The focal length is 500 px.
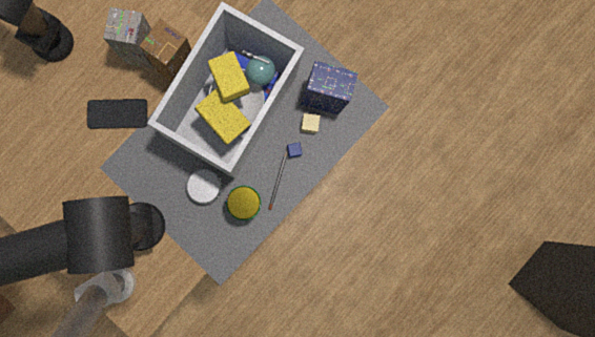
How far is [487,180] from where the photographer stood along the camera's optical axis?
2.132m

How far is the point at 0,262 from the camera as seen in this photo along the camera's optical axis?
651mm

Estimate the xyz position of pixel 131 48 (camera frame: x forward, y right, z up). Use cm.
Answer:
(109.2, -37.1, 26.9)

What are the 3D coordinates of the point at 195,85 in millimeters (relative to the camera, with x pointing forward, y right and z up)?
(1163, -242, 196)

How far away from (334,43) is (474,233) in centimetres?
95.8

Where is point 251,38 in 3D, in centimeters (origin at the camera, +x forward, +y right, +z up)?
(112.9, -10.5, 29.4)

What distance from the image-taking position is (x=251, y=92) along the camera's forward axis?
120.2 cm

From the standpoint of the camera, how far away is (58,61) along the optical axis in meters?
1.217

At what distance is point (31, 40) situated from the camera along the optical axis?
1.091 metres

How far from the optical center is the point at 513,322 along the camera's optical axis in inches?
82.39

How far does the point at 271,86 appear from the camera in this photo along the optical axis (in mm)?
1216

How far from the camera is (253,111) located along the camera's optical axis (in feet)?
3.935

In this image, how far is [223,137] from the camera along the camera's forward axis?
43.10 inches

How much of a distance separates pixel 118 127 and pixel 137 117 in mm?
54

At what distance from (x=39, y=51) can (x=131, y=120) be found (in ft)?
0.935
